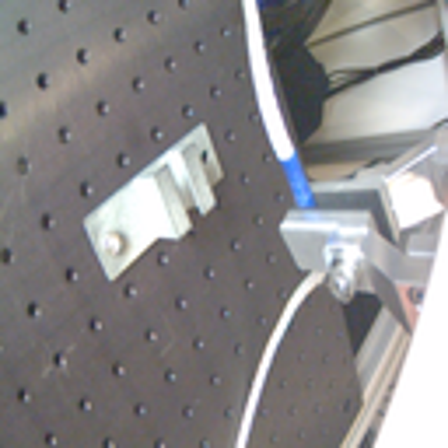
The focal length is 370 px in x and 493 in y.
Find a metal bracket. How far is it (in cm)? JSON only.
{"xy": [155, 204], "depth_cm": 19.6}
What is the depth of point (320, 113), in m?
1.015
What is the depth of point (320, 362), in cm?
31.4
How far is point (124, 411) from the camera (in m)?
0.204
